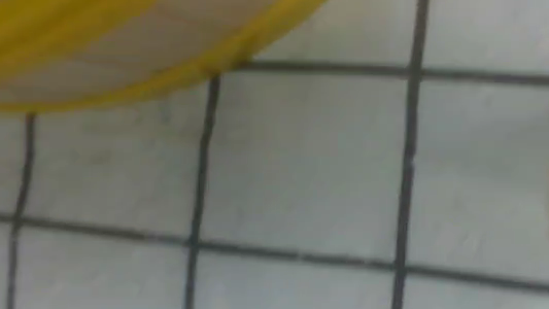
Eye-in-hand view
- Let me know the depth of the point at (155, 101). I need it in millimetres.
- Roughly 233 mm
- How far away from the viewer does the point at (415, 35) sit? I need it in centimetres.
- Roughly 21 cm
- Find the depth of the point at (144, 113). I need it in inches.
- Roughly 9 in
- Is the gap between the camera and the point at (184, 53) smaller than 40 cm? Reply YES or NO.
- YES
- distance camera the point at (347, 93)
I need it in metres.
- Roughly 0.21 m
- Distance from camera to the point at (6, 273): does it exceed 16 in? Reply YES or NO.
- NO
